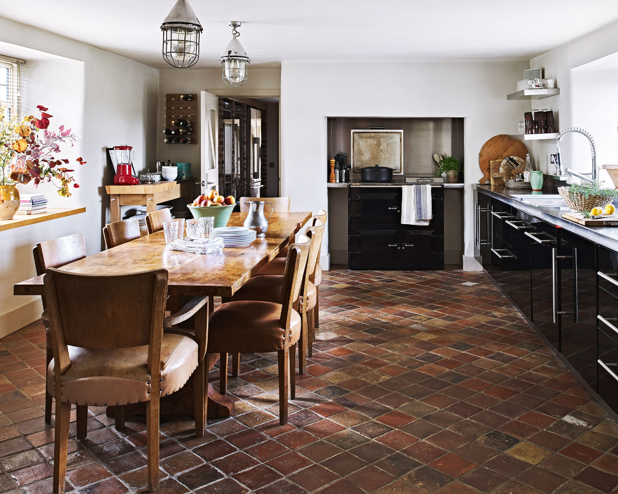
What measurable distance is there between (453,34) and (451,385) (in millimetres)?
3278

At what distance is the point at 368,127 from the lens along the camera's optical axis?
7571 mm

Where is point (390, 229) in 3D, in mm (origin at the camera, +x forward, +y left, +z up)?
(7043, -946, 204)

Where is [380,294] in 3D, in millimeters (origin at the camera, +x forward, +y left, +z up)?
(5870, -686, -463)

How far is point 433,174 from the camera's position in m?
7.61

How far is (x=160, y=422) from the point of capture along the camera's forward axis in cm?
306

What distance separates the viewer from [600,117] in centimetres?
551

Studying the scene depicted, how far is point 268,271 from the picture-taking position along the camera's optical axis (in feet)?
14.4

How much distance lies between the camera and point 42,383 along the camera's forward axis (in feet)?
11.7

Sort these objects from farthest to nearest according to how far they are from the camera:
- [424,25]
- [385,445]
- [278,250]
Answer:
[424,25], [278,250], [385,445]

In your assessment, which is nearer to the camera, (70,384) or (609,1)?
(70,384)

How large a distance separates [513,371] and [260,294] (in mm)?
1620

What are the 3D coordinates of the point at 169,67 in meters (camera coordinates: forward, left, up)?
(7.49, 1.73, 2.22)

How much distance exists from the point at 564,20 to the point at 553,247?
6.69 feet

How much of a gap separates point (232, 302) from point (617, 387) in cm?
194

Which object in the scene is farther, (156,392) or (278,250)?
(278,250)

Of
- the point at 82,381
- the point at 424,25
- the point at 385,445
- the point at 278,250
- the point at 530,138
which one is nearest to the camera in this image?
the point at 82,381

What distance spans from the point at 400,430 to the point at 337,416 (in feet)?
1.13

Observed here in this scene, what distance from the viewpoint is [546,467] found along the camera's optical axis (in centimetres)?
255

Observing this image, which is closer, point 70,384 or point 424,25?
point 70,384

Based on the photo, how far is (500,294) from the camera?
587 centimetres

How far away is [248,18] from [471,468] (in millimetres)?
3594

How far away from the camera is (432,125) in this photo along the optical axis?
754cm
